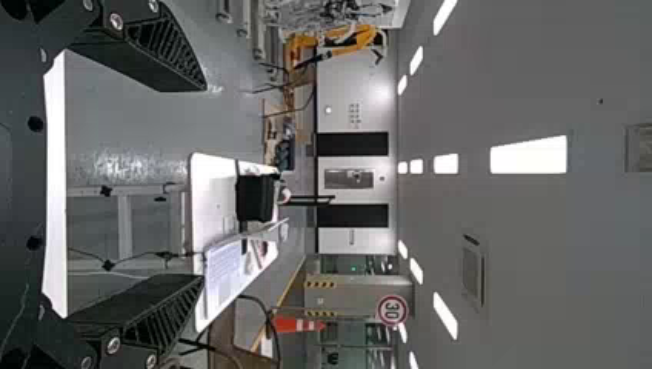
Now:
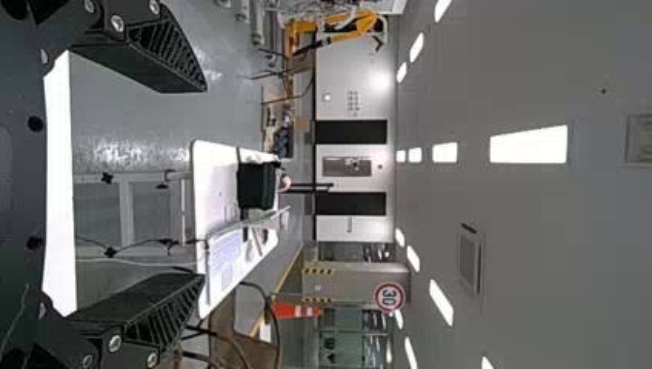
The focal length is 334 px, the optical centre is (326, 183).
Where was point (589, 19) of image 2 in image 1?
[584, 31]
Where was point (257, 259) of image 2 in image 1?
[256, 271]
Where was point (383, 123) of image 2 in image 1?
[384, 135]
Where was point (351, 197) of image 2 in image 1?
[352, 209]
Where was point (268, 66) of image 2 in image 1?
[269, 80]
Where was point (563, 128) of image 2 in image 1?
[562, 138]
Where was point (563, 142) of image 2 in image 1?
[563, 152]
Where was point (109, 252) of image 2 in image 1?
[107, 266]
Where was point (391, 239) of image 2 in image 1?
[394, 251]
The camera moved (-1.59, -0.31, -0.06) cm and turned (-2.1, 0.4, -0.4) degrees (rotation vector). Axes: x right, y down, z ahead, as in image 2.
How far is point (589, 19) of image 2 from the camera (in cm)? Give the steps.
Same point in image 1: (584, 31)
Lens distortion: small
Without the rotation = (584, 31) rotated by (2.1, -0.4, 0.4) degrees = (586, 19)
Parallax in x = 586 - 589 = -3 px, too small to triangulate
Depth ~ 208.8 cm
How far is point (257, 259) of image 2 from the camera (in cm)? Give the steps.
Same point in image 1: (256, 271)
Lens distortion: small
Without the rotation = (256, 271) rotated by (2.1, -0.4, 0.4) degrees = (254, 258)
Parallax in x = 254 - 257 = -3 px, too small to triangulate
Depth ~ 176.1 cm
